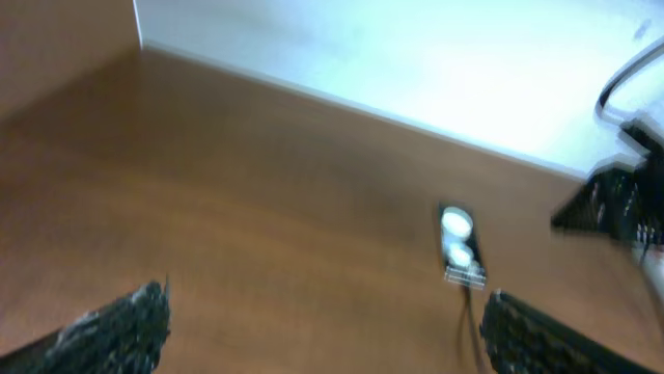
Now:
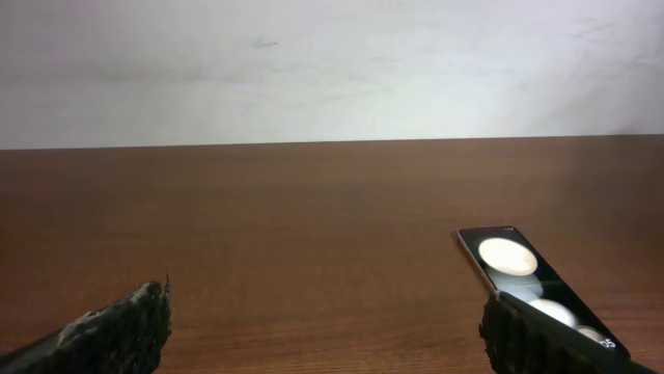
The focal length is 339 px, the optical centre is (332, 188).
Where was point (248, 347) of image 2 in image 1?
[306, 218]
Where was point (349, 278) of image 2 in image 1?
[363, 205]
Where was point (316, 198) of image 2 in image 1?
[357, 153]
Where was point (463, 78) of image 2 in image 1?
[487, 102]
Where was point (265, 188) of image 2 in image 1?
[327, 134]
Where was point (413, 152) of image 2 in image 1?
[431, 142]
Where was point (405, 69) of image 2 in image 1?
[448, 82]
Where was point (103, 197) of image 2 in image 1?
[226, 106]
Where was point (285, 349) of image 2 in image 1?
[324, 225]
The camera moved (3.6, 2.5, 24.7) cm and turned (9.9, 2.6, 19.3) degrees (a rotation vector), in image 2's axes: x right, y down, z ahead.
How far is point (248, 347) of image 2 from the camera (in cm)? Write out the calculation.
Same point in image 1: (306, 218)
Lens distortion: small
Corrected for the turn = (306, 218) rotated by (-9.9, -2.6, -19.3) degrees = (311, 288)
Disparity in x = 311 - 248 = 63 px
Pixels from centre = 311 - 332 = -21 px
Depth = (focal length * move right - pixels from centre * move ahead) / disparity = (339 * 3.6 - (-21) * 24.7) / 63 = (1220.4 - (-518.7)) / 63 = 1739.1 / 63 = 27.6 cm
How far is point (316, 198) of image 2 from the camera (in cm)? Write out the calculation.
Same point in image 1: (357, 153)
Lens distortion: small
Corrected for the turn = (357, 153) rotated by (-9.9, -2.6, -19.3) degrees = (339, 207)
Disparity in x = 339 - 316 = 23 px
Pixels from centre = 339 - 332 = 7 px
Depth = (focal length * move right - pixels from centre * move ahead) / disparity = (339 * 3.6 - 7 * 24.7) / 23 = (1220.4 - 172.9) / 23 = 1047.5 / 23 = 45.5 cm
